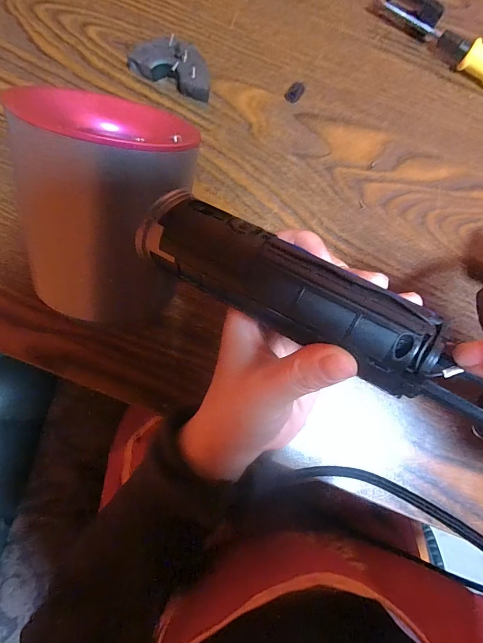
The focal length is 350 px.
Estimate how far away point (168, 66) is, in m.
0.243
